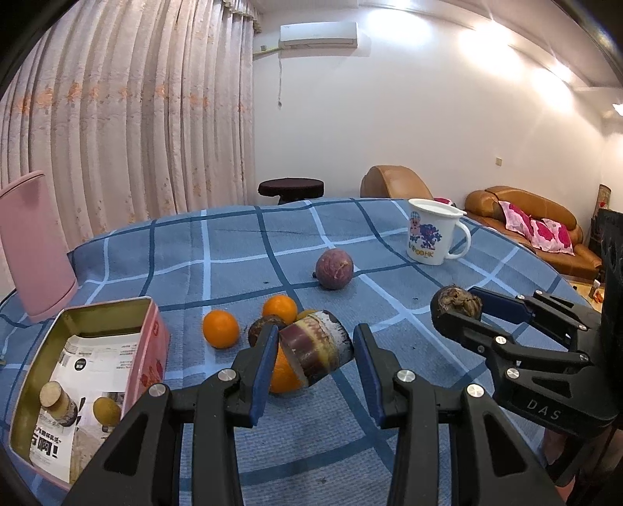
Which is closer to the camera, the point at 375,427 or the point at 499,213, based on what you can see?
the point at 375,427

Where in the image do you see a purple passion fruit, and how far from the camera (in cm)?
[333, 269], 28.3 cm

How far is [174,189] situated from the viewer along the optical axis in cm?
128.9

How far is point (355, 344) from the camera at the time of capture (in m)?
0.112

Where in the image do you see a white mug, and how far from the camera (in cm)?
(434, 233), 34.6 cm

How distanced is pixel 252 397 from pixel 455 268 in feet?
1.295

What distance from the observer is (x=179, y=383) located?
6.64 inches

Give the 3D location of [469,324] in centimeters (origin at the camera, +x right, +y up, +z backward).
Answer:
(9.6, -3.5, -12.3)

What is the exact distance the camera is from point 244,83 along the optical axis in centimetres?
178.9

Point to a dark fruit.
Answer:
[259,327]

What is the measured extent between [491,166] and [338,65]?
206.4cm

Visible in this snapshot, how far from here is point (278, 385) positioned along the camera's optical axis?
0.158m

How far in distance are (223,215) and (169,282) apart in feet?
0.543

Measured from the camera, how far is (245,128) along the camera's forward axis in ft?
6.757

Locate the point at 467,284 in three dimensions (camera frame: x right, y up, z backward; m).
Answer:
(0.238, -0.025, -0.318)

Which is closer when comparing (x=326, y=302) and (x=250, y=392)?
(x=250, y=392)

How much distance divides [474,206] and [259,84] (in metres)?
2.648

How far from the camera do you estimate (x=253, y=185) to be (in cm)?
243.0

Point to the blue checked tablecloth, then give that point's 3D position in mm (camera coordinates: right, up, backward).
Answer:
(234, 252), at (-131, 26, -381)

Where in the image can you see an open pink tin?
(83, 385)

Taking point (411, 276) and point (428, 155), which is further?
point (428, 155)

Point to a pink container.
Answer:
(33, 245)

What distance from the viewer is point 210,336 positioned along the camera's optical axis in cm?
19.9
